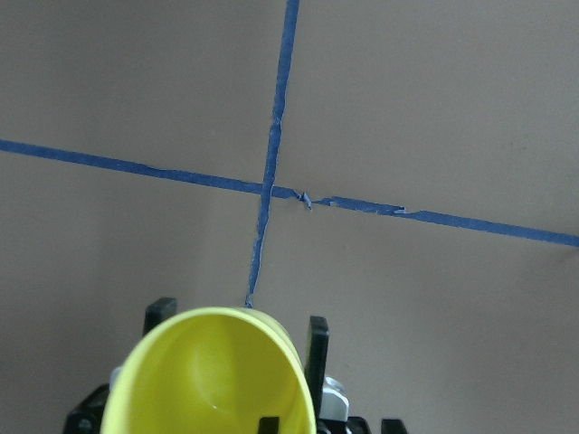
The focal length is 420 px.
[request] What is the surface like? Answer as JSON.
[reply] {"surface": "flat and plain", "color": "grey", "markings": "crossing blue lines"}
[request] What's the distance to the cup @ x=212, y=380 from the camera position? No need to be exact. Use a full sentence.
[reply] In this image, the depth of the cup @ x=212, y=380 is roughly 0.20 m.
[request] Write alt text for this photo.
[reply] A yellow cup at a gripper's fingers, above a grey surface marked with crossing blue lines.
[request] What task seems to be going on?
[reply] A gripper seems to be holding or moving a yellow cup.
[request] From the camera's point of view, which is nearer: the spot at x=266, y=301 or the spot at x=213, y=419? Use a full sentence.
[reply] Measured from the camera, the closer of the spot at x=266, y=301 and the spot at x=213, y=419 is the spot at x=213, y=419.
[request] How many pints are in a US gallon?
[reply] 8 pints
